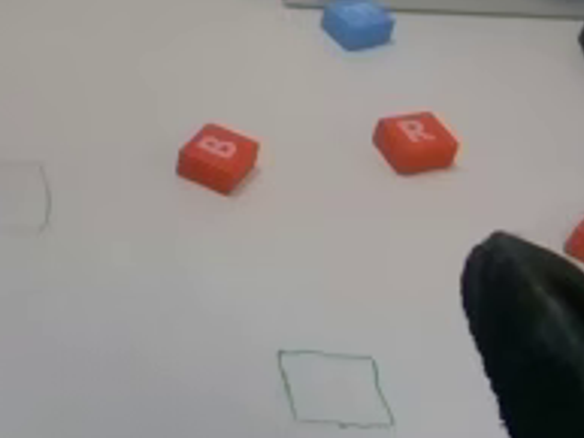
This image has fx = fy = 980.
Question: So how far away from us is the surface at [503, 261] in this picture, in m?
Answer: The depth is 0.124 m.

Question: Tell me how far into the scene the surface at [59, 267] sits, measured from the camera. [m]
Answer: 0.433 m from the camera.

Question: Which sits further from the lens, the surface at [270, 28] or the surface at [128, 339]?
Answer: Looks like the surface at [270, 28].

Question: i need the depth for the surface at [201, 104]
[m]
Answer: Somewhere near 0.550 m.

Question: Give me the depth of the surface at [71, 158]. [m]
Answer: That's 0.492 m.

